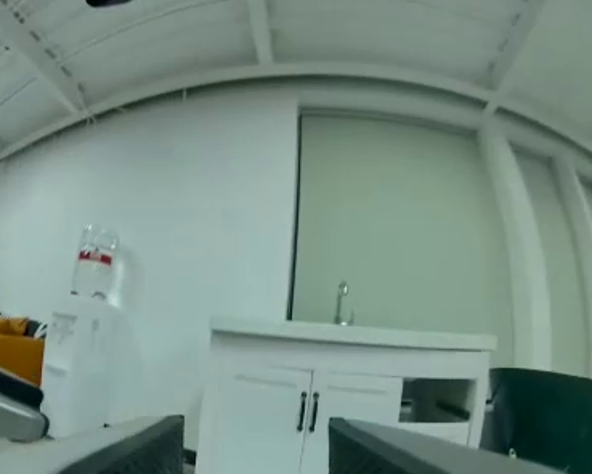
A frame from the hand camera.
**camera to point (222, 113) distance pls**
180.4 cm

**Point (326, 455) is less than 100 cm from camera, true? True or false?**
true

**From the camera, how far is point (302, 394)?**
62.3 cm

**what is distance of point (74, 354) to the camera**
80.8 cm

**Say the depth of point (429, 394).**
64.7 cm

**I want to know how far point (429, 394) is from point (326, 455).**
38.2 cm

